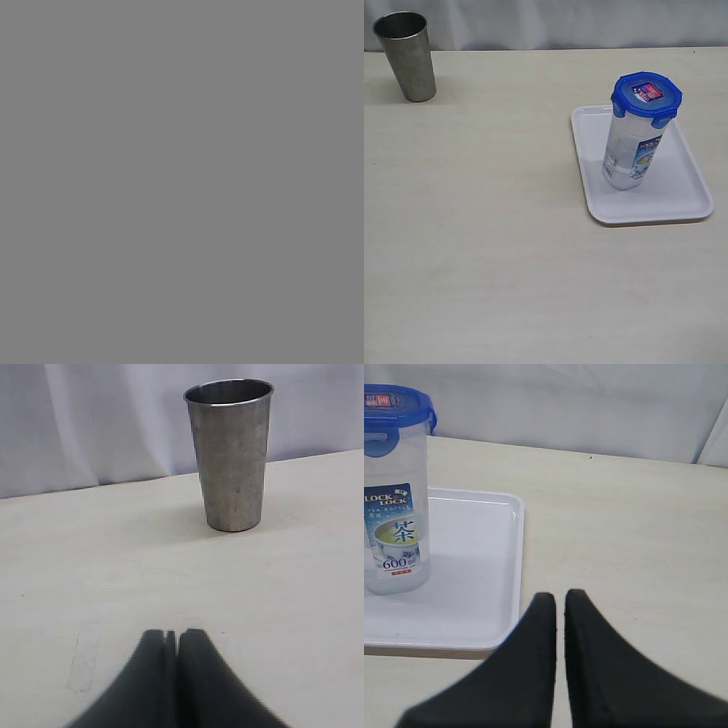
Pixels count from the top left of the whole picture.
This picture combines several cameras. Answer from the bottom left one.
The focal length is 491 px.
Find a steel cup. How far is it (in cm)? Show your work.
Pixel: (232, 459)
Endpoints: (226, 379), (253, 527)
Apparent span = √((253 - 226)² + (527 - 379)²) = 150 px
Physical span ≈ 16.1 cm
Depth = focal length × physical span / apparent span = 491 × 16.1 / 150 = 52.7 cm
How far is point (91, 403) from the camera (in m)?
0.622
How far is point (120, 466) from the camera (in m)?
0.671
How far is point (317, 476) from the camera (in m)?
0.638
